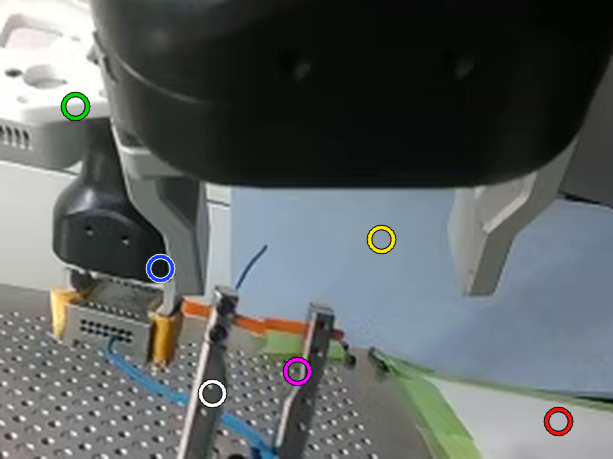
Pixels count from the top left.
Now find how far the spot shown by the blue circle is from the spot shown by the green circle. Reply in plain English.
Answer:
Best guess: 114mm.
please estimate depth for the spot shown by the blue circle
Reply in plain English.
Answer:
Roughly 337mm from the viewpoint.
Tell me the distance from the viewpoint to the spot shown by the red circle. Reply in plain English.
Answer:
637mm.
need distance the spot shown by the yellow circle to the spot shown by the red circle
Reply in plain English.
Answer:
I'd say 381mm.
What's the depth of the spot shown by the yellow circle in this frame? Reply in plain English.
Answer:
I'd estimate 965mm.
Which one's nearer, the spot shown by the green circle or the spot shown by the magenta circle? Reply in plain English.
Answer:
The closer one is the spot shown by the green circle.
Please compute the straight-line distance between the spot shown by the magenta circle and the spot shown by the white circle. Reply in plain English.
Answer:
I get 418mm.
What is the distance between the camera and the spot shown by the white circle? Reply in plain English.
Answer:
It's about 180mm away.
